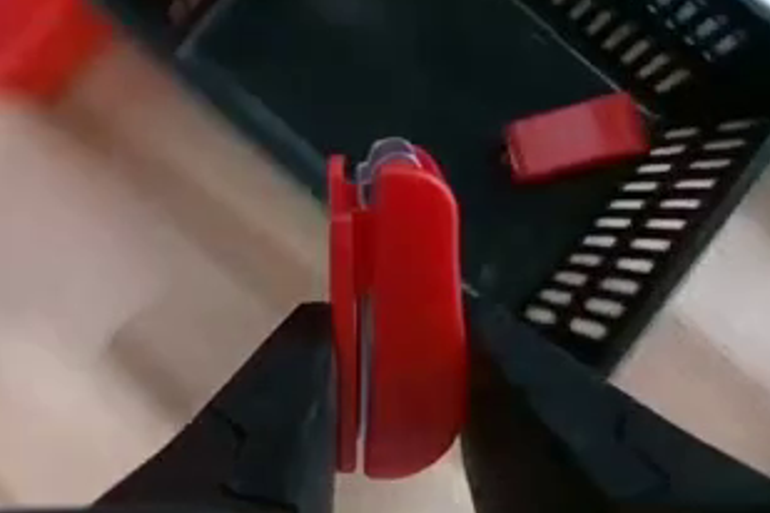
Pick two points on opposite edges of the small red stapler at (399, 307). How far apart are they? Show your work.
Real size ≈ 1.6 cm
Opposite edges: (332, 311), (462, 305)
Size in the image = √((462 - 332)² + (311 - 305)²) = 130 px
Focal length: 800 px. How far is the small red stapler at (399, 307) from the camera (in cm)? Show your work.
Depth = focal length × real size / size in the image = 800 × 1.6 / 130 = 9.8 cm
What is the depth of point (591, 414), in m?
0.07
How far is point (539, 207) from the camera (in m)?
0.24
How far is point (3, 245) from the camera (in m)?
0.23
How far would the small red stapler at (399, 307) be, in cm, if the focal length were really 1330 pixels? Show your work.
Depth = focal length × real size / size in the image = 1330 × 1.6 / 130 = 16.4 cm
